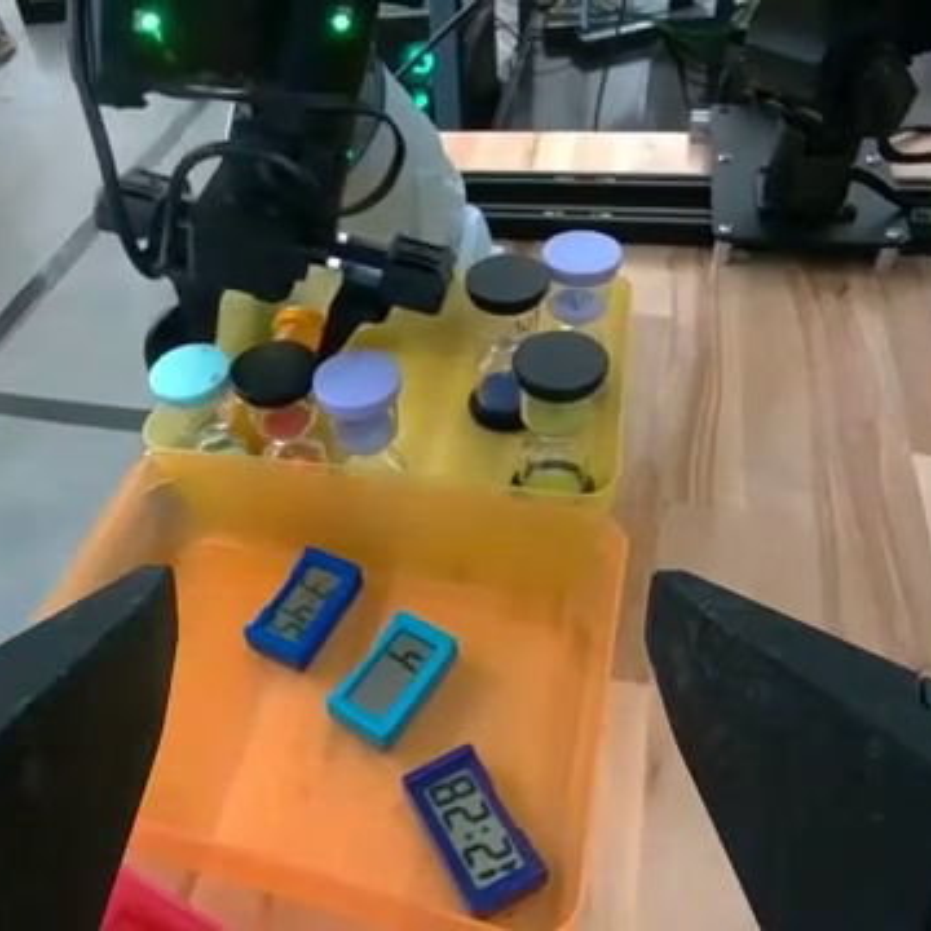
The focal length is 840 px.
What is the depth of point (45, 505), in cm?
174.8
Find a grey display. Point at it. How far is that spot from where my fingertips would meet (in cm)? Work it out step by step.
Where the fingertips would meet: pixel (429, 620), depth ≈ 11.0 cm
Grey display: pixel (477, 828), depth ≈ 34.5 cm
Ahead = object depth - fingertip depth = 34.5 - 11.0 = 23.5 cm
Right of the fingertips ≈ 4.2 cm
Down from the fingertips ≈ 12.8 cm
Distance = sqrt(ahead^2 + right^2 + down^2) = sqrt(23.5^2 + 4.2^2 + 12.8^2) = 27.1 cm
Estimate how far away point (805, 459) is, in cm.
47.4
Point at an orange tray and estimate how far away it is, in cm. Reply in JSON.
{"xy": [275, 813], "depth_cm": 37.4}
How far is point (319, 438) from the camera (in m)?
0.45
